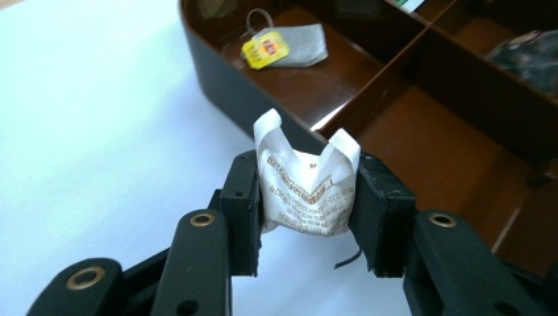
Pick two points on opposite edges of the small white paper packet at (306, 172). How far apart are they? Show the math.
Actual size ≈ 2.9 cm
Edge pixels: (258, 172), (355, 172)
Size in the image = 355 - 258 = 97 px
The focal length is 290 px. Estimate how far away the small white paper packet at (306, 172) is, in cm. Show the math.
Distance from the camera = focal length * actual size / size in the image = 290 * 2.9 / 97 = 8.7 cm
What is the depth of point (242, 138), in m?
0.201
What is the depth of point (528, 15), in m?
0.245
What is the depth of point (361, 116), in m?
0.203
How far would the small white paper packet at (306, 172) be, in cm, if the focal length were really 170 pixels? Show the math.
Distance from the camera = focal length * actual size / size in the image = 170 * 2.9 / 97 = 5.1 cm
